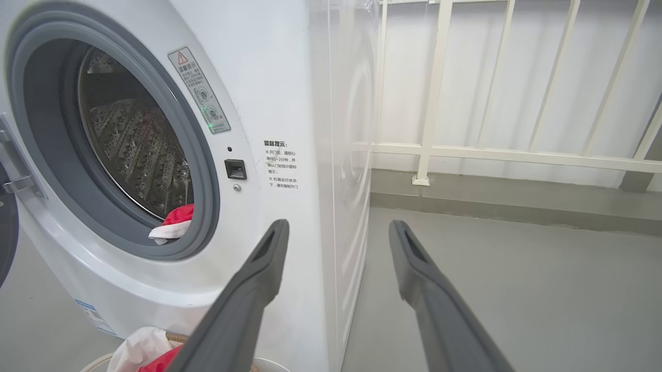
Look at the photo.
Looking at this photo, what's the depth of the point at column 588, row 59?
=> Roughly 83.9 cm.
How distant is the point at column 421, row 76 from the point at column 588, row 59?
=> Roughly 58.3 cm.
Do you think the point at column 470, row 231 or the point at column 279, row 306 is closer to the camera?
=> The point at column 279, row 306.
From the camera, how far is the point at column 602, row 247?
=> Roughly 80.8 cm.
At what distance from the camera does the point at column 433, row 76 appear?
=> Roughly 90.8 cm.
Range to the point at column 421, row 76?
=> Roughly 98.0 cm.
